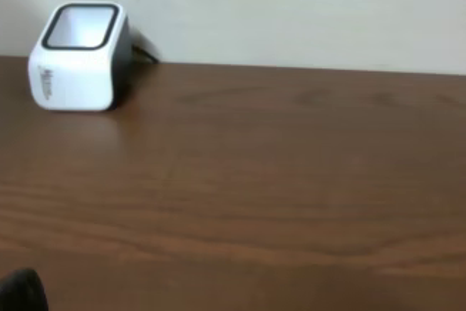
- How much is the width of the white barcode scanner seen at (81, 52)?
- 10.5 centimeters
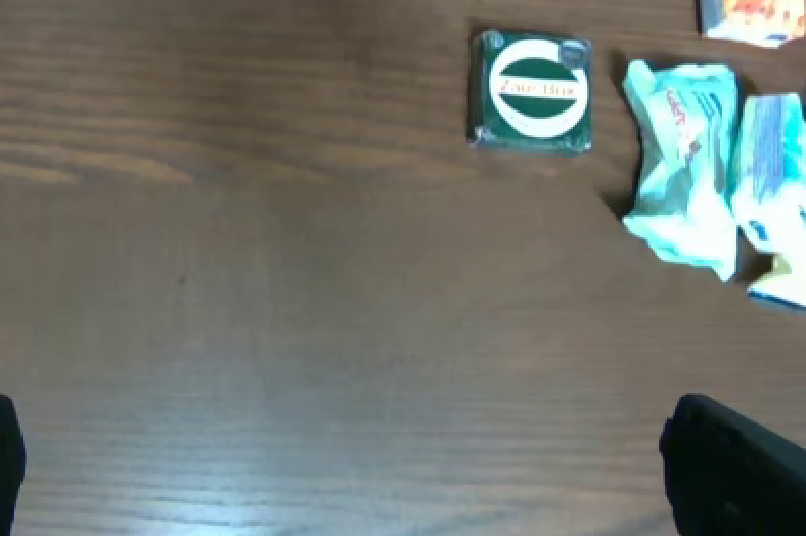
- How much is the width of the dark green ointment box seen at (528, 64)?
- 6.5 centimeters
